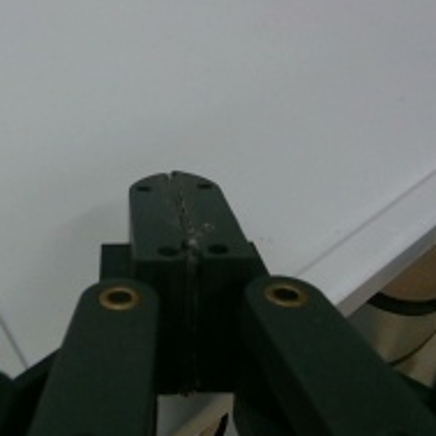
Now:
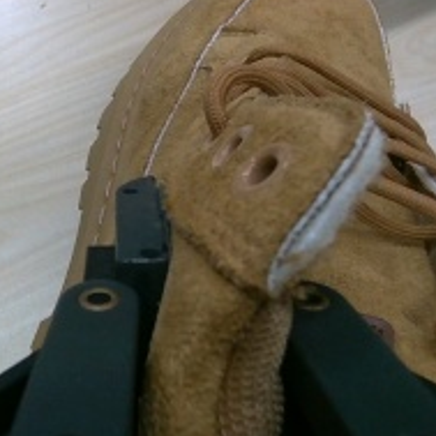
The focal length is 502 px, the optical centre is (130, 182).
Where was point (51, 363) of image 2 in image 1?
on the gripper
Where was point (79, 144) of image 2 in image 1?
out of view
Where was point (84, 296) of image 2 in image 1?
on the gripper
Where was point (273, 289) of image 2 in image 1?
moved
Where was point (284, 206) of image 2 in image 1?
moved
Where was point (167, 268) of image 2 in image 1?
on the gripper
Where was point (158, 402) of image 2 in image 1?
moved
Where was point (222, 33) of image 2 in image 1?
out of view
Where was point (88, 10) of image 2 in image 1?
out of view
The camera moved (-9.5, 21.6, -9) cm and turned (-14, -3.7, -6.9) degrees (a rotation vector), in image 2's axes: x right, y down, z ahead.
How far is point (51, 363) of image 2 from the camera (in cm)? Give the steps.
Match in image 1: it moves with the camera, so can't triangulate
Depth ≈ 6.1 cm
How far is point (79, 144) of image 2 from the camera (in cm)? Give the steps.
Match in image 1: out of view, so can't triangulate
Depth ≈ 29.2 cm
